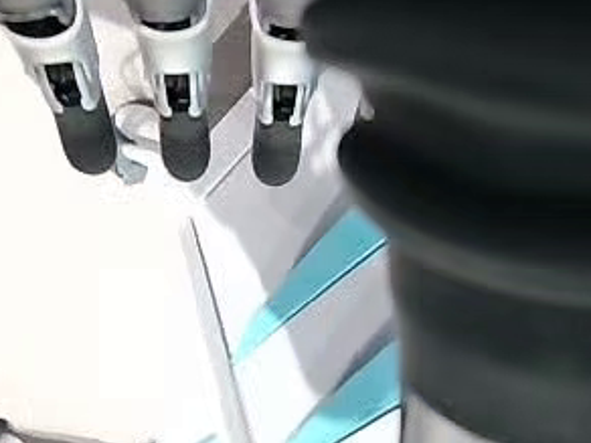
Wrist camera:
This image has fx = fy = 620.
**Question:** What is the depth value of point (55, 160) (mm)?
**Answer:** Somewhere near 871 mm.

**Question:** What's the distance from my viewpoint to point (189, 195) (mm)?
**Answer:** The depth is 747 mm.

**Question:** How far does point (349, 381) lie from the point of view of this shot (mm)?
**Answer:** It's 448 mm away.

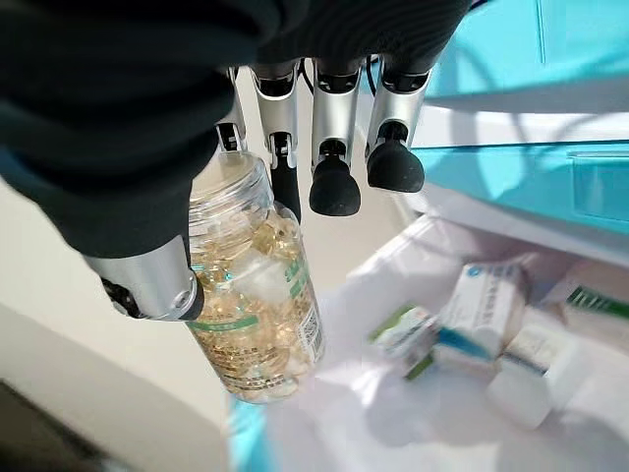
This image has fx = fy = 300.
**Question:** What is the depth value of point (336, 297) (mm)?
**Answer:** Somewhere near 348 mm.

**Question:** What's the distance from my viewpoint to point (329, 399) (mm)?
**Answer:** The depth is 320 mm.

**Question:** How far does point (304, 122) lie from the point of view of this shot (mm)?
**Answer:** It's 558 mm away.

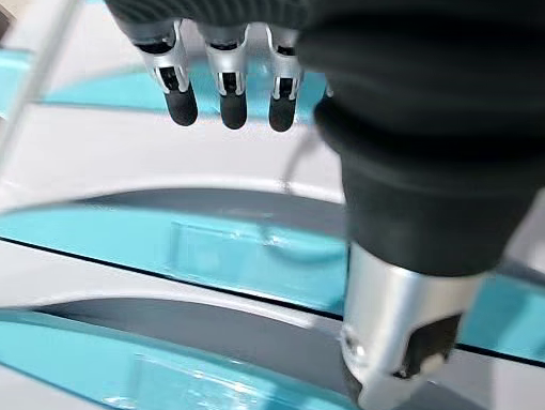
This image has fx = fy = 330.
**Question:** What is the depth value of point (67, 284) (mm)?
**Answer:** Somewhere near 187 mm.

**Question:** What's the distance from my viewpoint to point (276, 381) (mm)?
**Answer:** The depth is 133 mm.

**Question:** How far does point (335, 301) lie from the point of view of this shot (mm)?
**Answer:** It's 149 mm away.

